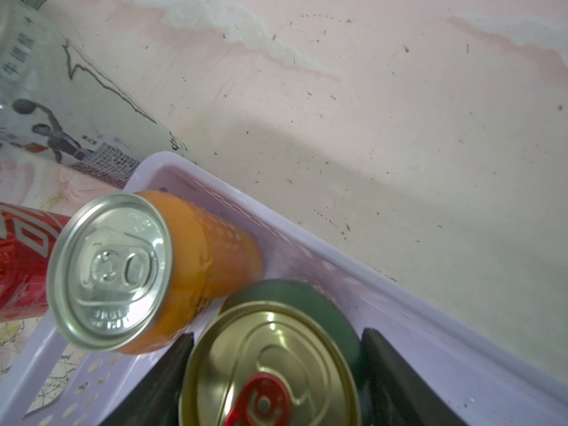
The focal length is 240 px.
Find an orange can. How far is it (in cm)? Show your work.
Position in the image: (146, 256)
Edge pixels: (96, 199), (185, 326)
Apparent size = √((185 − 96)² + (326 − 199)²) = 155 px
Actual size ≈ 6.1 cm
Distance = focal length × actual size / apparent size = 240 × 6.1 / 155 = 9.4 cm
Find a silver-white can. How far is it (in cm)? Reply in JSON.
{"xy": [23, 89], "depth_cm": 9.5}
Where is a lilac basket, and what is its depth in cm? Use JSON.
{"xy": [494, 389], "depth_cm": 14.9}
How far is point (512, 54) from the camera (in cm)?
19.8
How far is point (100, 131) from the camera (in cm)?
12.6
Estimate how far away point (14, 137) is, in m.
0.106
